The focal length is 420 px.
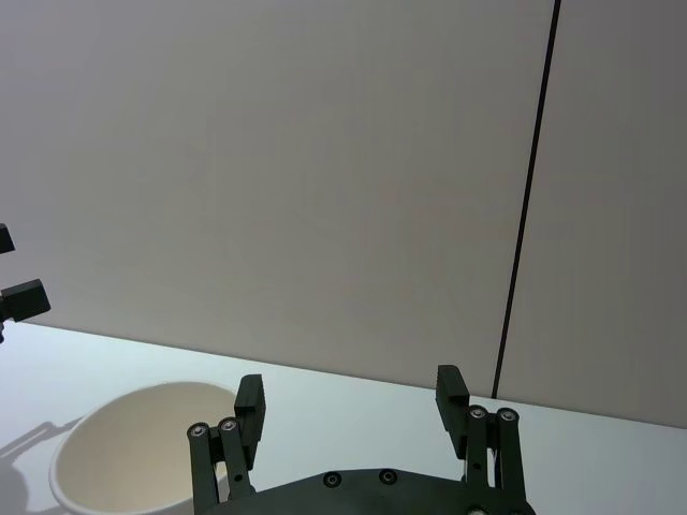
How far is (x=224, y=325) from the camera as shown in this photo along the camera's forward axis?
0.465 m

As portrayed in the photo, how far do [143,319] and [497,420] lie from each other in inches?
18.05

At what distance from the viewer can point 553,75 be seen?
0.304 metres

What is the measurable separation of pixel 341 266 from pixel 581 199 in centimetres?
20.9

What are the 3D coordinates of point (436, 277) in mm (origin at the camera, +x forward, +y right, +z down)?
(383, 87, 18)

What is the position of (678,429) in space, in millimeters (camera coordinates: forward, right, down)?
(373, 301, 153)

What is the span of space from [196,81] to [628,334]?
17.11 inches

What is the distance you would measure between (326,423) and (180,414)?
172mm

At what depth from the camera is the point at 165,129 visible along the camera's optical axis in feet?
1.309

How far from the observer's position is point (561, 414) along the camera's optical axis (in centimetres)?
39.0

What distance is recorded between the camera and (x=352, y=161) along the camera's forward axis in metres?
0.365

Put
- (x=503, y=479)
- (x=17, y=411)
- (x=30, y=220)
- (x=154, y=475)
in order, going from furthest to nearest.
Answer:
(x=30, y=220) → (x=17, y=411) → (x=154, y=475) → (x=503, y=479)

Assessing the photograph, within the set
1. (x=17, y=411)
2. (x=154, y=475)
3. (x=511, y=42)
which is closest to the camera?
(x=154, y=475)

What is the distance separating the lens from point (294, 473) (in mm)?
333

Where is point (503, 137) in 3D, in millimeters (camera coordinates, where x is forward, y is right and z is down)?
(327, 127, -93)

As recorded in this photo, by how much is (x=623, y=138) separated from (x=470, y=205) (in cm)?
11.7

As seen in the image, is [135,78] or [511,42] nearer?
[511,42]

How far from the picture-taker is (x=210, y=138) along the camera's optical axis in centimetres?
39.1

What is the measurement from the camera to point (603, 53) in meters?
0.292

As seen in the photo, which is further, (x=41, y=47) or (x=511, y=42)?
(x=41, y=47)

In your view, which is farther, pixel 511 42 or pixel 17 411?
pixel 17 411

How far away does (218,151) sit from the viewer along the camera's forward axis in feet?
1.291

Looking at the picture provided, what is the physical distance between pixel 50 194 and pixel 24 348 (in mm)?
183
